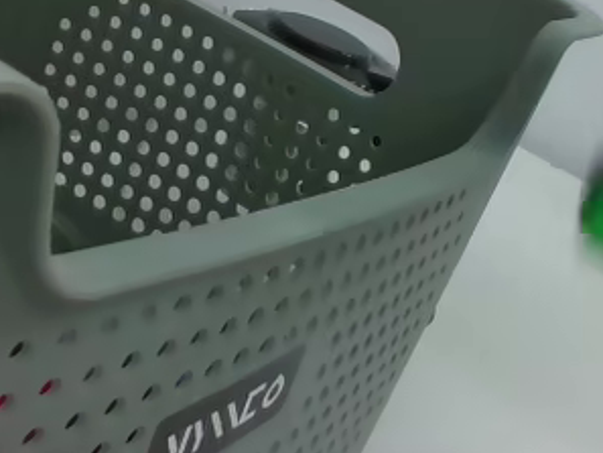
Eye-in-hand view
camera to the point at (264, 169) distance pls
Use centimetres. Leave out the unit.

46.1

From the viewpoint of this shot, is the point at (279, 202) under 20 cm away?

Nope.

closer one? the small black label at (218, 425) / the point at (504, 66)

small black label at (218, 425)

